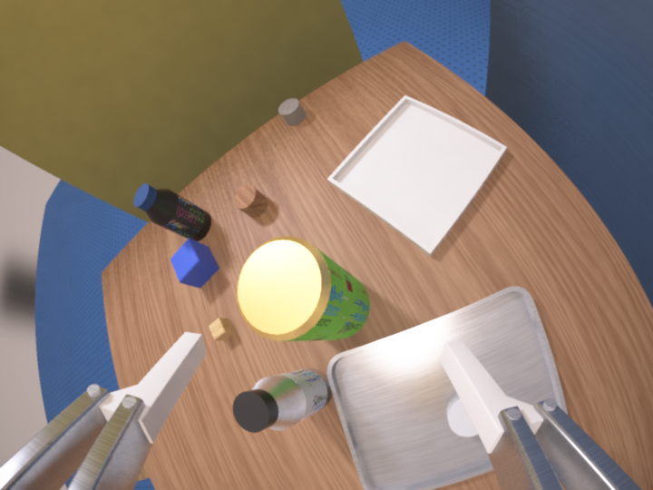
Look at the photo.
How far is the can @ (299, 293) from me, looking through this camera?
0.16 meters
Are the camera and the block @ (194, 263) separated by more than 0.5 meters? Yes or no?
no
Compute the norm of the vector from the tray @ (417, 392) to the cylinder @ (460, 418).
0.05 meters
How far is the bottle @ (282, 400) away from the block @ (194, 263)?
0.20 meters
